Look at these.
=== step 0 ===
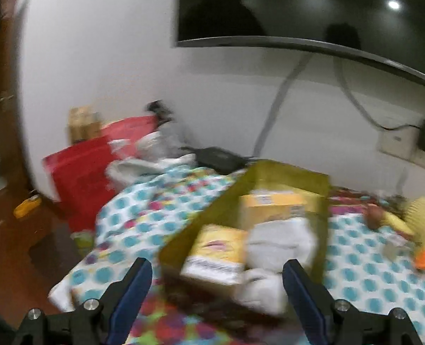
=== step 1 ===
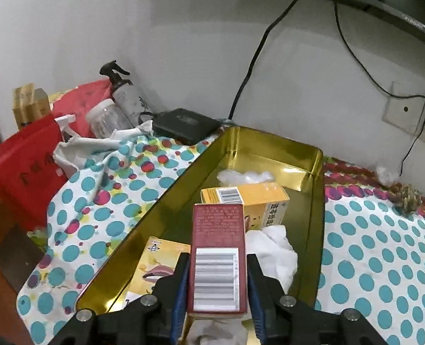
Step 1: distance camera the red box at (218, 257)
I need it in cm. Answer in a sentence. The camera is separated from the red box at (218, 257) by 10.2 cm.
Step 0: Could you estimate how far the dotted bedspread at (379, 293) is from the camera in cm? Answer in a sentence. The dotted bedspread at (379, 293) lies at roughly 18.1 cm from the camera.
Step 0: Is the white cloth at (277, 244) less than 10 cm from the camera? no
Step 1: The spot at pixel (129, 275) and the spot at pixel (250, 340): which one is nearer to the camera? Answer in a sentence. Comparing the spot at pixel (129, 275) and the spot at pixel (250, 340), the smaller distance from the camera belongs to the spot at pixel (250, 340).
